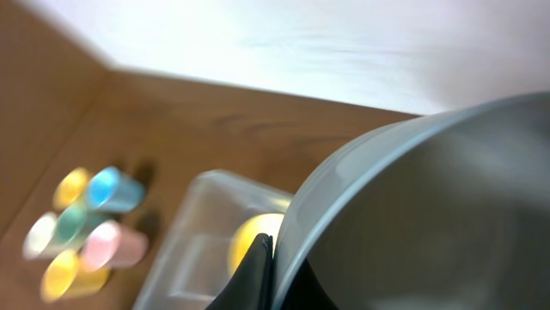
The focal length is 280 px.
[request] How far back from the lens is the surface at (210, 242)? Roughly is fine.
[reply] 42cm
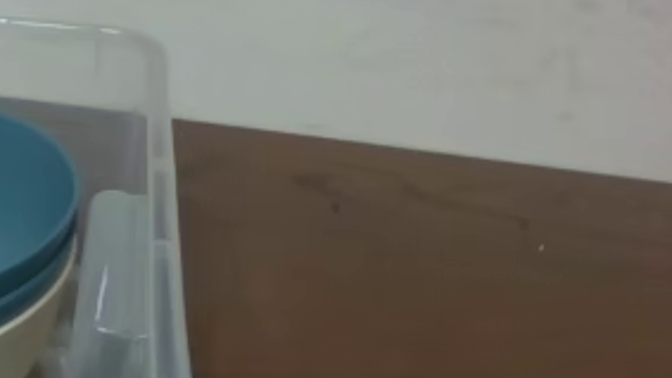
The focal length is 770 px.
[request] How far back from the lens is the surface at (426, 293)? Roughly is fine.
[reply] 46cm
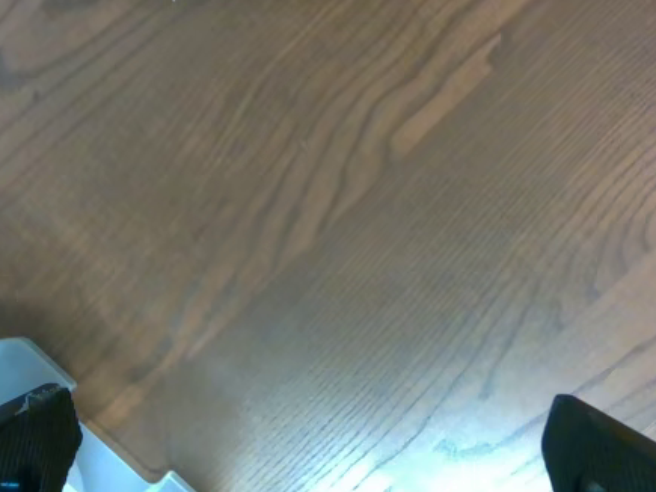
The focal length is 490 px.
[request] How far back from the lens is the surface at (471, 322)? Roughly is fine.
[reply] 38cm
